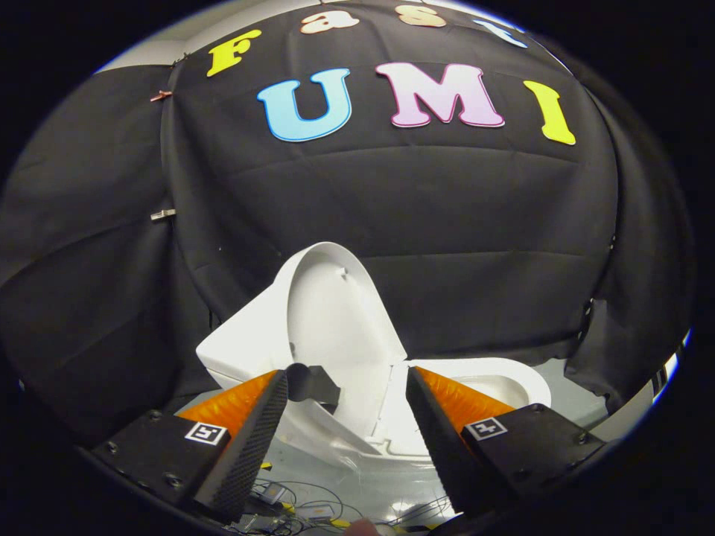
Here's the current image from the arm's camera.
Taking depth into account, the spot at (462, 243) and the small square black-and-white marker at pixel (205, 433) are 791 mm apart.
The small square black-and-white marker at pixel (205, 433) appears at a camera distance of 59 mm.
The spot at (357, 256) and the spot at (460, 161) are 484 mm apart.
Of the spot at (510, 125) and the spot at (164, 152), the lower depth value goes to the spot at (510, 125).
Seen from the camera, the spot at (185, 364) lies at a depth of 856 mm.
